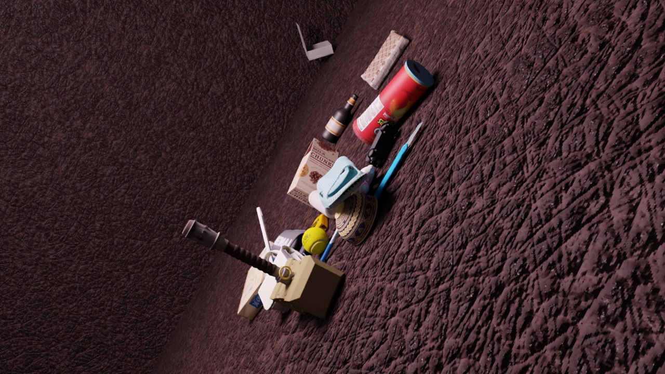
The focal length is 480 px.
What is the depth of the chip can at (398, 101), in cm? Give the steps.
Opposite edges: (424, 67), (357, 137)
Real size across the view ~ 23.3 cm
Apparent size = sqrt((424 - 357)**2 + (137 - 67)**2) = 97 px
Distance = focal length * real size / apparent size = 480 * 23.3 / 97 = 115.3 cm
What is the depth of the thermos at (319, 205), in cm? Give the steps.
Opposite edges: (309, 194), (336, 217)
Real size across the view ~ 9.8 cm
Apparent size = sqrt((336 - 309)**2 + (217 - 194)**2) = 35 px
Distance = focal length * real size / apparent size = 480 * 9.8 / 35 = 134.4 cm
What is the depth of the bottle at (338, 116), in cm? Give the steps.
Opposite edges: (356, 94), (326, 140)
Real size across the view ~ 18.8 cm
Apparent size = sqrt((356 - 326)**2 + (140 - 94)**2) = 55 px
Distance = focal length * real size / apparent size = 480 * 18.8 / 55 = 164.1 cm
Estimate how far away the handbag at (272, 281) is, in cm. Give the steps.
Opposite edges: (285, 245), (265, 309)
Real size across the view ~ 17.5 cm
Apparent size = sqrt((285 - 265)**2 + (309 - 245)**2) = 67 px
Distance = focal length * real size / apparent size = 480 * 17.5 / 67 = 125.4 cm
